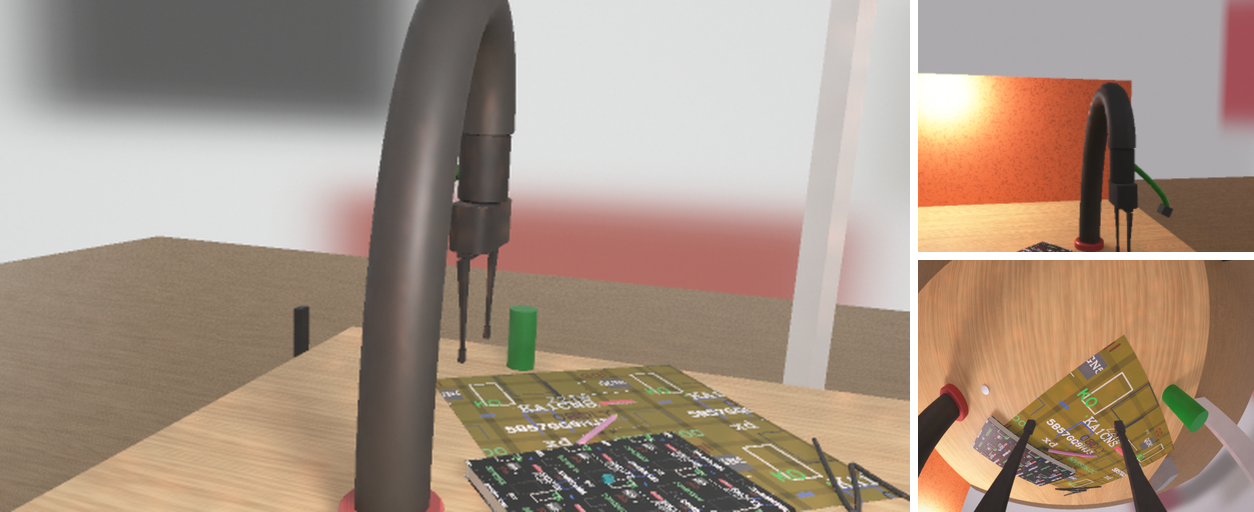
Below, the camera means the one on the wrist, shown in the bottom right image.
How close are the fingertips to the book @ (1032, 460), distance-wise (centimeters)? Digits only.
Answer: 21.0
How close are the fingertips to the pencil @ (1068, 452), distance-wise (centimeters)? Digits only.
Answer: 16.7
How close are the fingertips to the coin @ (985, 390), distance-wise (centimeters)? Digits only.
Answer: 17.7
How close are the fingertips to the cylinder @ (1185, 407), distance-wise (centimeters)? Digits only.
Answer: 16.3
